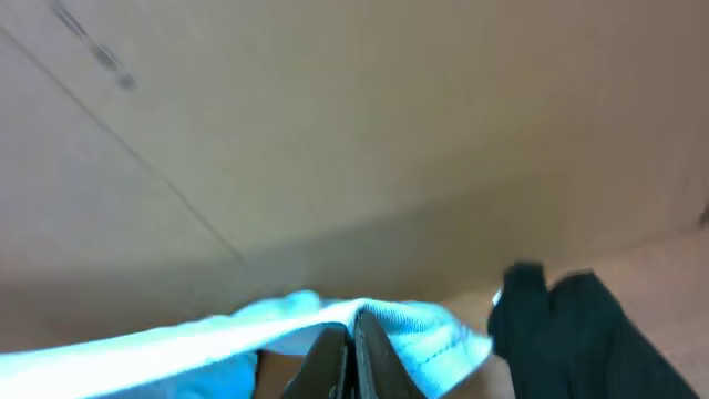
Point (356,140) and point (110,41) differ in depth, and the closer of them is point (110,41).
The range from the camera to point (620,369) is 46.5 centimeters.
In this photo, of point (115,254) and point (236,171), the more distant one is point (115,254).
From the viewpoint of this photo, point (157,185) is 39.8 centimeters away.
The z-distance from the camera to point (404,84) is 35.2 centimeters.
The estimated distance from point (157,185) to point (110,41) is 15.6 centimeters.
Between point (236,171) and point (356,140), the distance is 13.7 centimeters.
